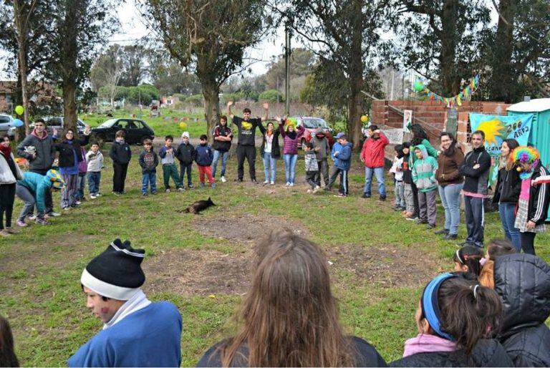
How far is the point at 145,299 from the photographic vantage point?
2633 millimetres

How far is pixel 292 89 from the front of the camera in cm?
5531

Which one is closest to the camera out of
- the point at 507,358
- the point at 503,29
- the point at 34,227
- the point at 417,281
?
the point at 507,358

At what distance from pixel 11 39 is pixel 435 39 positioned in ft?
52.0

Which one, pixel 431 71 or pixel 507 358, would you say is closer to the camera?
pixel 507 358

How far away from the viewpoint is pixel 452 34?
723 inches

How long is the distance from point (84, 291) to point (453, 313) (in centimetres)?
173

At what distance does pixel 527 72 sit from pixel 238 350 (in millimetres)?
18693

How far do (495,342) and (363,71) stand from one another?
18958 millimetres

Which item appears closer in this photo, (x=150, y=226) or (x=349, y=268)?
(x=349, y=268)

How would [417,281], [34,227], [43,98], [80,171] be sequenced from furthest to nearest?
[43,98], [80,171], [34,227], [417,281]

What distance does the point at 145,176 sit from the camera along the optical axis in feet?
43.1

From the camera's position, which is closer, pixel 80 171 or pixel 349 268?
pixel 349 268

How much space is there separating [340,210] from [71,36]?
14099 mm

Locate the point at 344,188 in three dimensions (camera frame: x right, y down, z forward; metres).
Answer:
(1.70, 0.11, 12.87)

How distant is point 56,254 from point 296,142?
7086 millimetres

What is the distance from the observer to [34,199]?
9461 mm

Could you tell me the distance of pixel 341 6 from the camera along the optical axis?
18562mm

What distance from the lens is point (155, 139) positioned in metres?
28.7

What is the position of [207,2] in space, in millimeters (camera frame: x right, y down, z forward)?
(-2198, -5896, 17188)

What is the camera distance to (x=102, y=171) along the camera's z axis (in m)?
16.5

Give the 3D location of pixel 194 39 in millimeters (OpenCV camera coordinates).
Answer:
(-2667, -4800, 17516)

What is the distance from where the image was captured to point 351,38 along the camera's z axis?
1892 centimetres
